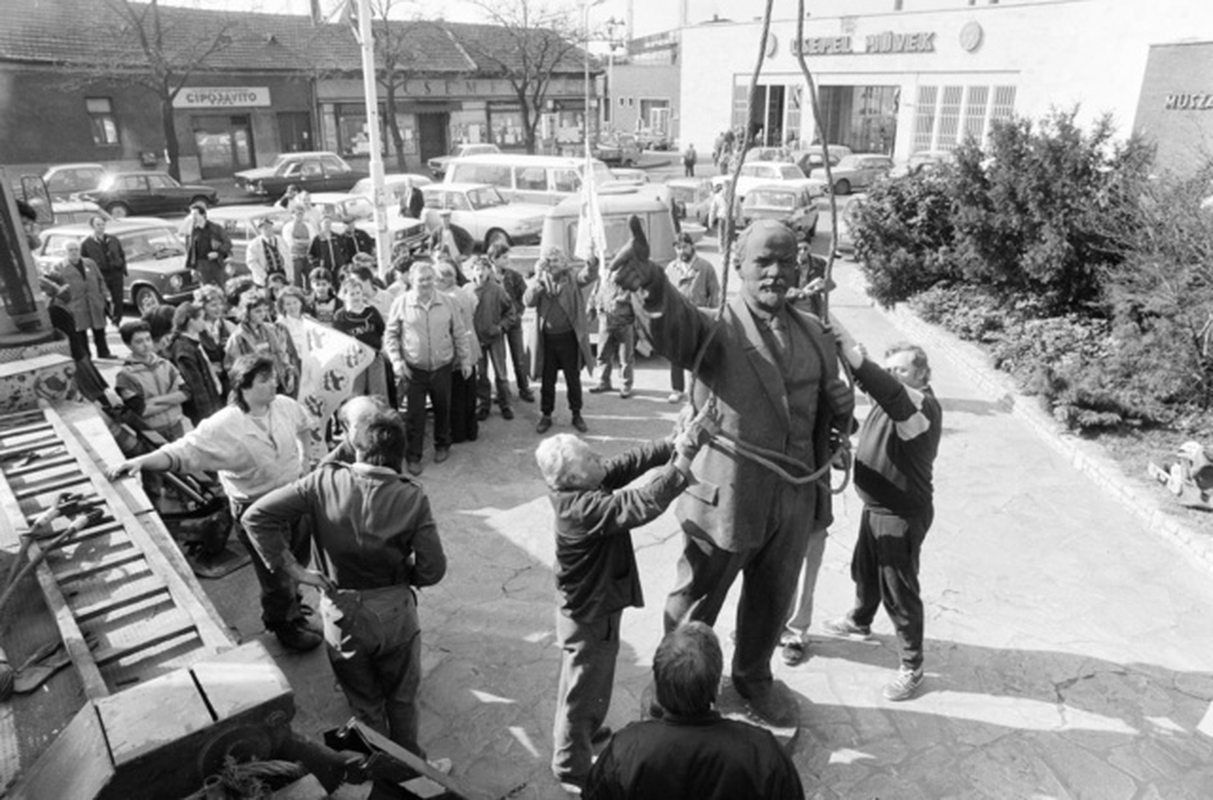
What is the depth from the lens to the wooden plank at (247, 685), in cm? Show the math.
Edge pixels: (195, 681), (288, 681)
Actual span across the line of sight ≈ 29.9 cm
Span in pixels = 288 − 195 = 93 px
Focal length ≈ 820 px
Distance = focal length × actual span ÷ span in pixels = 820 × 29.9 ÷ 93 = 263.6 cm
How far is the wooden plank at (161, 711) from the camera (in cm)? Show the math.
Edge pixels: (105, 737), (202, 693)
Actual span across the line of sight ≈ 31.3 cm
Span in pixels = √((202 − 105)² + (737 − 693)²) = 107 px
Distance = focal length × actual span ÷ span in pixels = 820 × 31.3 ÷ 107 = 239.9 cm
